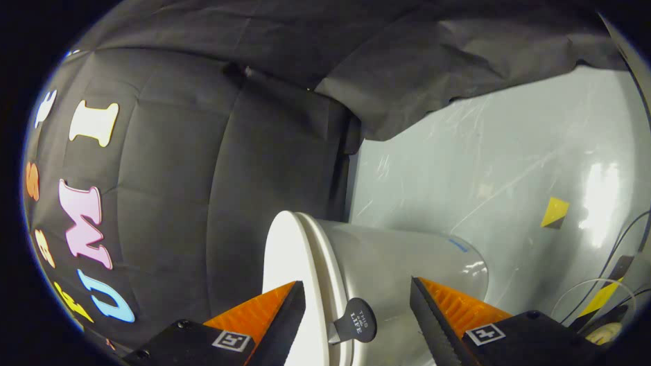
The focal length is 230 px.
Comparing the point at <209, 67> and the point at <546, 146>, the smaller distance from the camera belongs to the point at <546, 146>.
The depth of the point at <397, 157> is 0.684 metres.
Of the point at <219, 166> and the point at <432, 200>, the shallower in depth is the point at <432, 200>.
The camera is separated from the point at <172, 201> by 0.613 metres.
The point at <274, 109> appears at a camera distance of 0.756 metres.
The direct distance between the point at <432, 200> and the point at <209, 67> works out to 0.865 metres.
